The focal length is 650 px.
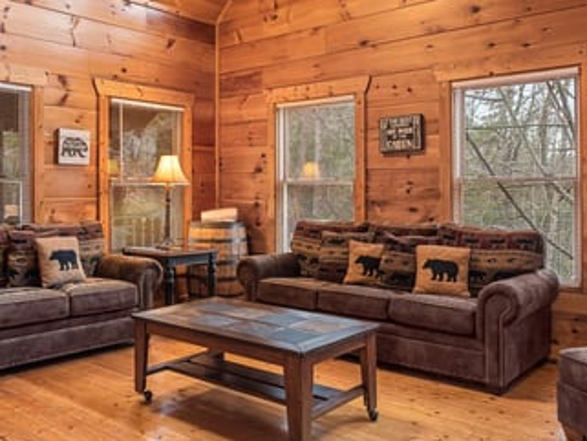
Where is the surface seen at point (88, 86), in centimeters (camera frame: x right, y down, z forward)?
(-171, -111, 521)

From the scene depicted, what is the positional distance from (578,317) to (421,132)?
65.7 inches

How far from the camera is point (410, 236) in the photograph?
4.66 meters

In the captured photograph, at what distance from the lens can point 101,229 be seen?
16.7ft

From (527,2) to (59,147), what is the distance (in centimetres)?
361

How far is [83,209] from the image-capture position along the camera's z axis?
17.2 ft

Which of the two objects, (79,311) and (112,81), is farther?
(112,81)

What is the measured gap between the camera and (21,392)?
3.60 metres

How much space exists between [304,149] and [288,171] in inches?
10.2

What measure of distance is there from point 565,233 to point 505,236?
51 cm

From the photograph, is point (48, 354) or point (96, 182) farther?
point (96, 182)

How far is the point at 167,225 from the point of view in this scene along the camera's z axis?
596cm

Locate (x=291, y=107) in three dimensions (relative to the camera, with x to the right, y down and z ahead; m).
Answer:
(-0.03, -1.03, 5.80)

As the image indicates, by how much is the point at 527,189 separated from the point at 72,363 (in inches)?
130

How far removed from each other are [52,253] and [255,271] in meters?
1.47

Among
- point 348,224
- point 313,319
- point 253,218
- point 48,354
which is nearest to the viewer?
point 313,319

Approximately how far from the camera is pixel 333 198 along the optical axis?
5598 mm

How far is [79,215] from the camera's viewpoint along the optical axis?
521cm

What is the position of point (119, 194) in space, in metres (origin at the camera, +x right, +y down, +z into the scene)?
(-1.55, -0.23, 5.60)

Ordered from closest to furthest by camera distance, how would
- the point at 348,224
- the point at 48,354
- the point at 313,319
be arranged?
1. the point at 313,319
2. the point at 48,354
3. the point at 348,224

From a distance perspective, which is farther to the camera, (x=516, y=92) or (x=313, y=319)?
(x=516, y=92)

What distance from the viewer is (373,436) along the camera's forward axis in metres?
3.09

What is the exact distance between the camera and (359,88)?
528cm
